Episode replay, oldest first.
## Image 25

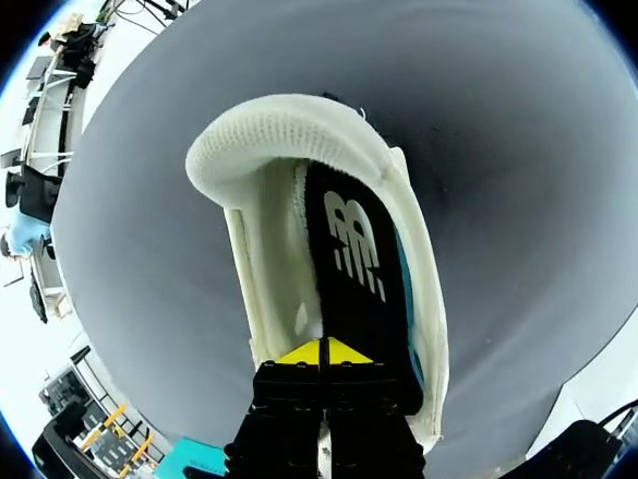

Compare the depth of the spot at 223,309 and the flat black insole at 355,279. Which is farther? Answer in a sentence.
The spot at 223,309 is more distant.

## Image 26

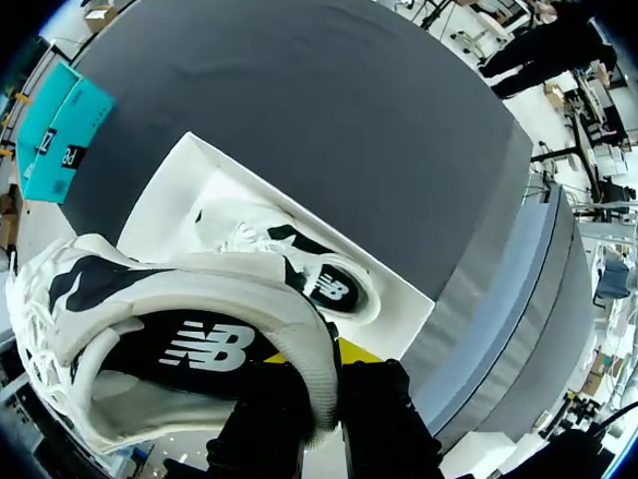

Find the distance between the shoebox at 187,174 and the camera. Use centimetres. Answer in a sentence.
I'd estimate 28.0 centimetres.

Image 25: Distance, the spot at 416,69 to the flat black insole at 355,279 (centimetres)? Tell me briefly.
approx 15.7 centimetres

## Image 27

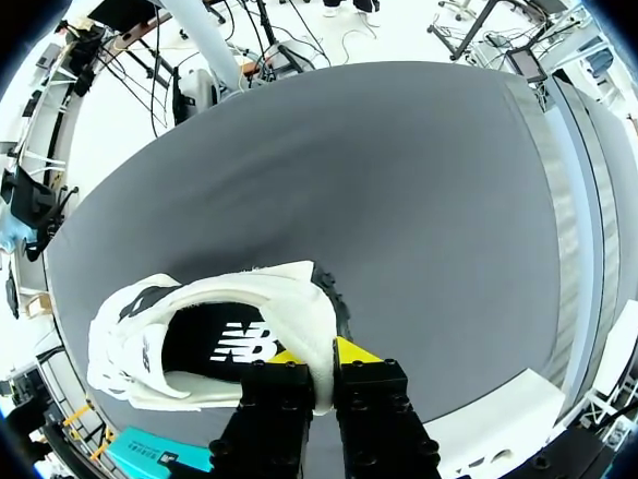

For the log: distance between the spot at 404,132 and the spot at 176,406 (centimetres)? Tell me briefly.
roughly 40.1 centimetres

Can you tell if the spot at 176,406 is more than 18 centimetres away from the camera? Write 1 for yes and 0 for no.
0

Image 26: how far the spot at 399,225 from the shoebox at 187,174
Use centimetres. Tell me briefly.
Somewhere around 35.9 centimetres.

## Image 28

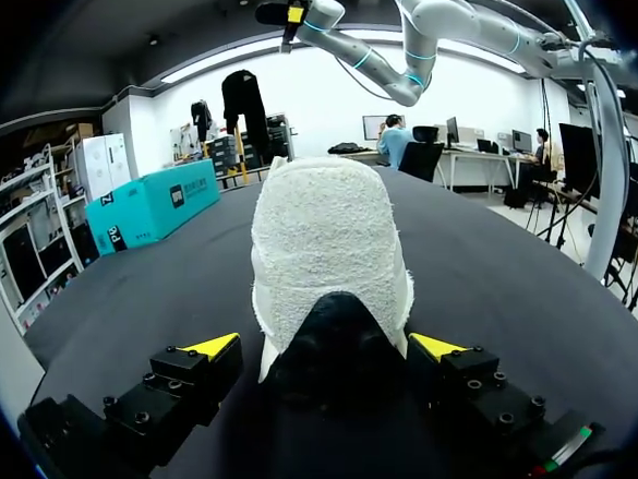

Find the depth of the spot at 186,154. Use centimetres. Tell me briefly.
About 306.1 centimetres from the camera.

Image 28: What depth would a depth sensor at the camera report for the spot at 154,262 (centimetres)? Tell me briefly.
Roughly 32.5 centimetres from the viewpoint.

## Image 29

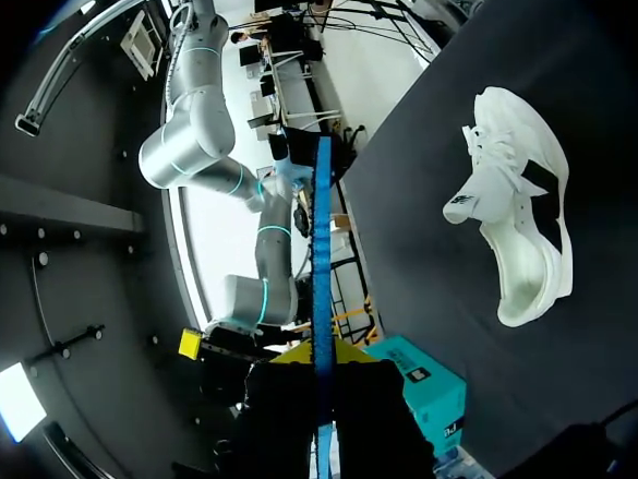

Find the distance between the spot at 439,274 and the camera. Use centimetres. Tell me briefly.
Estimated at 47.7 centimetres.

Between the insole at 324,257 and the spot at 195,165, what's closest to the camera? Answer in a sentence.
Pretty sure it's the insole at 324,257.

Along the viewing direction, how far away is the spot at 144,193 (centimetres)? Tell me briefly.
Roughly 256.3 centimetres from the viewpoint.

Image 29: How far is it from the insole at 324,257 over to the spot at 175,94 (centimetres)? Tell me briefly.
Looks like 44.6 centimetres.

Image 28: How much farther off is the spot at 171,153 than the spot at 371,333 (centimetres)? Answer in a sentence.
The spot at 171,153 is farther by 294.6 centimetres.

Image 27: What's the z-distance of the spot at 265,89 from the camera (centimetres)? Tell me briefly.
32.1 centimetres from the camera.

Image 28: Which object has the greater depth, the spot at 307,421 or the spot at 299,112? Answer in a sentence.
My answer is the spot at 299,112.

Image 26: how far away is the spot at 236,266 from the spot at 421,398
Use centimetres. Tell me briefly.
Close to 59.7 centimetres.

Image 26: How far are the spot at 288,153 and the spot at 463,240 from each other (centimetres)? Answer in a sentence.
They're about 38.9 centimetres apart.

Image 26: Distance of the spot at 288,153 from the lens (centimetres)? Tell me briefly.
Close to 37.2 centimetres.

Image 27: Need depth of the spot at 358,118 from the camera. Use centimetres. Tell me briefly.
Approximately 31.2 centimetres.

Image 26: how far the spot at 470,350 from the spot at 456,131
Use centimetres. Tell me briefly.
Close to 55.6 centimetres.

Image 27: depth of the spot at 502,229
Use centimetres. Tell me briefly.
Maybe 29.8 centimetres.

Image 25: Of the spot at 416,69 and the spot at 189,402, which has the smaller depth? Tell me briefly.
The spot at 416,69.

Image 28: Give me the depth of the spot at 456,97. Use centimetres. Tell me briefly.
267.0 centimetres.

